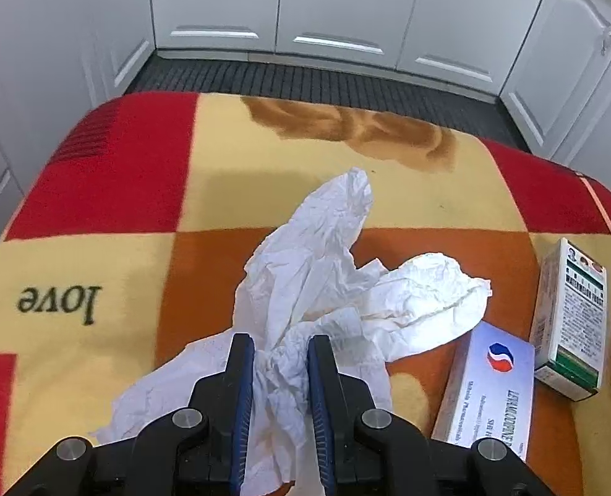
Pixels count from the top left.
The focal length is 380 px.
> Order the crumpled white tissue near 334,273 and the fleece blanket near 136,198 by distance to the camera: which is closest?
The crumpled white tissue.
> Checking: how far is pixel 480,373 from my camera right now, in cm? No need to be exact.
~17 cm.
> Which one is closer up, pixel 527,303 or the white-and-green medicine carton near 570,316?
The white-and-green medicine carton near 570,316.
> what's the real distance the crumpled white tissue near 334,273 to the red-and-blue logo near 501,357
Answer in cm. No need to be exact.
~12 cm.
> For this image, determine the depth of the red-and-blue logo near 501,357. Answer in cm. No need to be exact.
~18 cm.
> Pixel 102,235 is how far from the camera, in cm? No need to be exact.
~21 cm.
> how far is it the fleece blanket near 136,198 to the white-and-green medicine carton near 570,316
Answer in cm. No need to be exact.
~29 cm.
